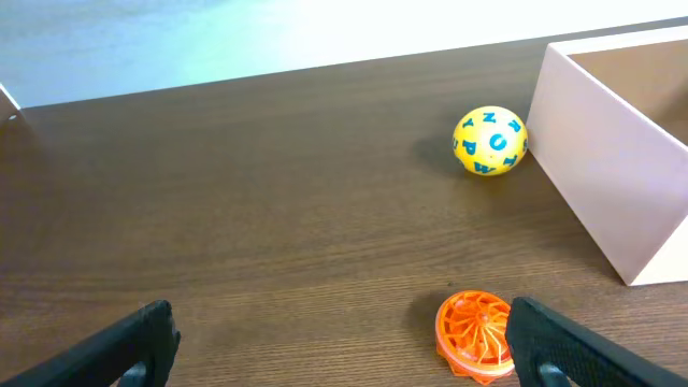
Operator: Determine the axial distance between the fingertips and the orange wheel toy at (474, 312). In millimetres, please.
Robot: 94
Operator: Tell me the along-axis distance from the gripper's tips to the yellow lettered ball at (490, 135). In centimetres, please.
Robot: 22.3
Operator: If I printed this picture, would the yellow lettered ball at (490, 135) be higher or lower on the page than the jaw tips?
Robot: higher
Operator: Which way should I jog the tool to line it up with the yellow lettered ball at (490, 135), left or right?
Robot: right
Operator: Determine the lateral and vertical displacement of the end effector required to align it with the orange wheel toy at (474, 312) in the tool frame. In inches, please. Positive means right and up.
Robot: 3.2, -3.6
